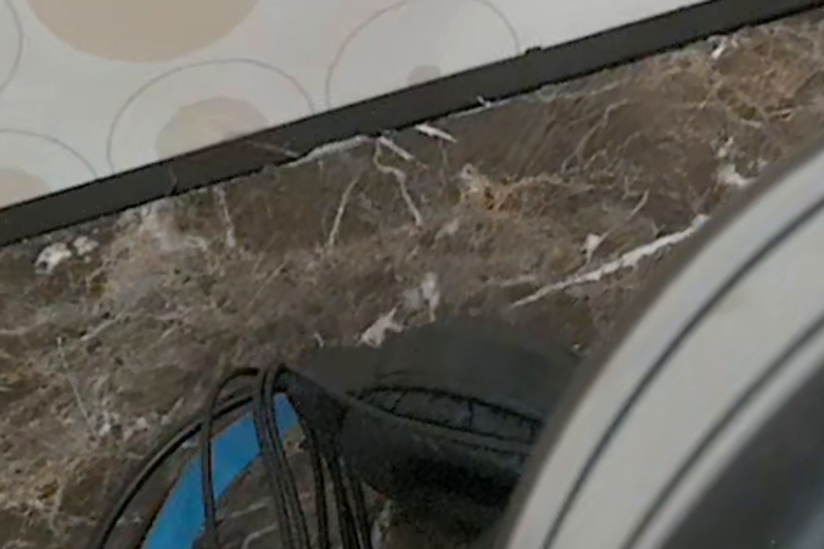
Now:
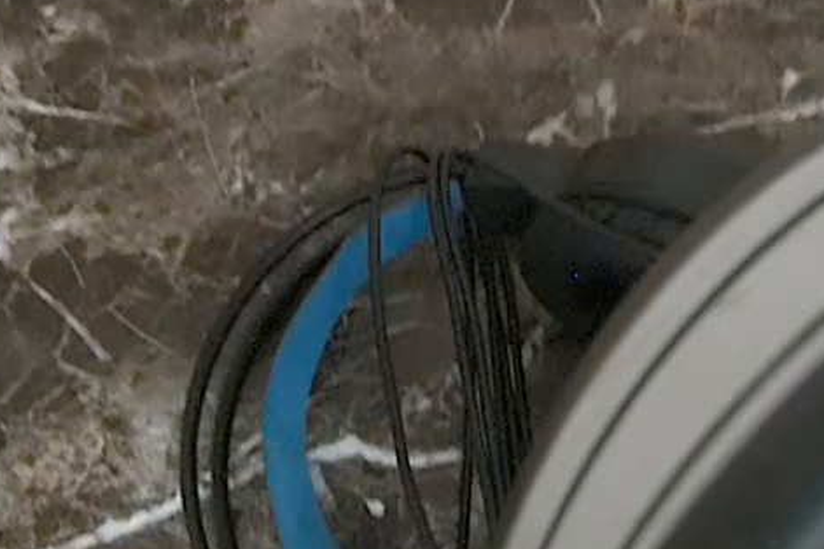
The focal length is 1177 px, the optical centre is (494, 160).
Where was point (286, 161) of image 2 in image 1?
[147, 398]
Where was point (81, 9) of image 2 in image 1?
out of view
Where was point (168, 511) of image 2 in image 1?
out of view
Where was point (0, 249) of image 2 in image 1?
out of view
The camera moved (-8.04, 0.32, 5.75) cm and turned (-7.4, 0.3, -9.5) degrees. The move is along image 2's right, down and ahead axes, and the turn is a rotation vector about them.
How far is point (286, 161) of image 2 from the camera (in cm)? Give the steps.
Same point in image 1: (147, 398)
Lens distortion: small, but non-square pixels can throw off triangulation
Depth ≈ 45.8 cm
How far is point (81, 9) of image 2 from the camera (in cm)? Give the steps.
Same point in image 1: out of view, so can't triangulate
Depth ≈ 47.9 cm
